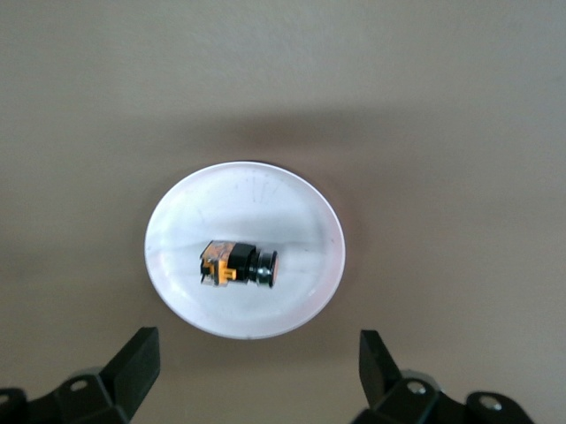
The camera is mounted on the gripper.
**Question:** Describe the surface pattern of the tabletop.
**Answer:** The tabletop is a plain beige with no bold pattern.

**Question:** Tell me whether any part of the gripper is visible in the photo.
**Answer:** Yes, two black gripper fingers are visible at the bottom.

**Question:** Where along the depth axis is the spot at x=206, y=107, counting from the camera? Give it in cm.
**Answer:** 29.0

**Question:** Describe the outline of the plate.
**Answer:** The plate is round.

